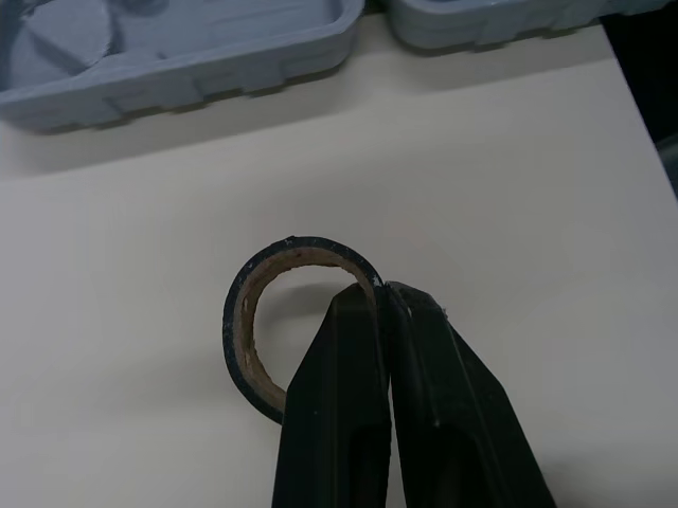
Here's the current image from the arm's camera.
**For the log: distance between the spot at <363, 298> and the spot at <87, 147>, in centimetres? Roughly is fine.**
10cm

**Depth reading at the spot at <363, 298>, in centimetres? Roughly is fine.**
9cm

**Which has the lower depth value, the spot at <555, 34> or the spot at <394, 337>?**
The spot at <394, 337>

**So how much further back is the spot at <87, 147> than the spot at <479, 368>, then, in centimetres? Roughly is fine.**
6cm

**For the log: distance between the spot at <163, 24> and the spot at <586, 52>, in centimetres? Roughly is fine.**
14cm

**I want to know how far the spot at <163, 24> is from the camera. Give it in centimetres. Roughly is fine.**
13cm

